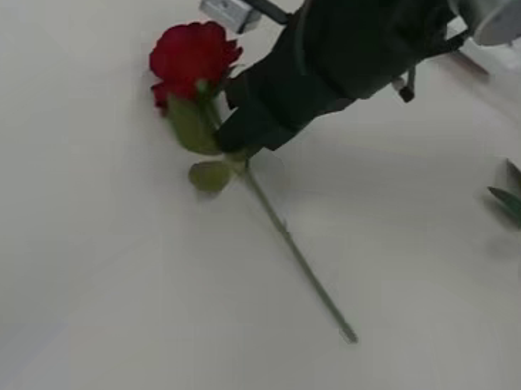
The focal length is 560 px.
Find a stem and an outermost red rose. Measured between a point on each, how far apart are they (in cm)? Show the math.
Stem: at (248, 172), depth ≈ 50.2 cm
Outermost red rose: at (180, 59), depth ≈ 47.8 cm
Gap across the image ≈ 11.2 cm
Depth gap = 50.2 - 47.8 = 2.4 cm
Total distance = √(gap across the image² + depth gap²) = √(11.2² + 2.4²) = 11.5 cm
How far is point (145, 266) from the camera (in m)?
0.42
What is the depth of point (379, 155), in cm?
58.4
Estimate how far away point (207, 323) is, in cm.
41.3
